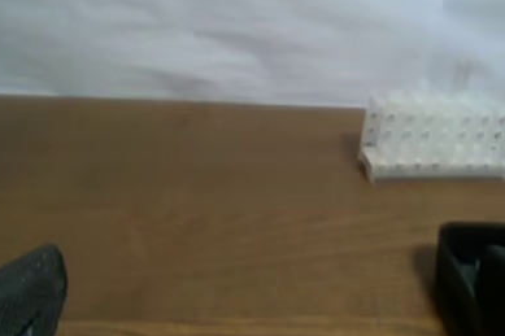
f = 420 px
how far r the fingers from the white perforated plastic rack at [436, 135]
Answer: Roughly 16.3 inches
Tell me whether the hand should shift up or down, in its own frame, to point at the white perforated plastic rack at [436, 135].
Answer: Down
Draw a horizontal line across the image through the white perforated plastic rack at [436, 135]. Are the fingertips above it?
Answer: No
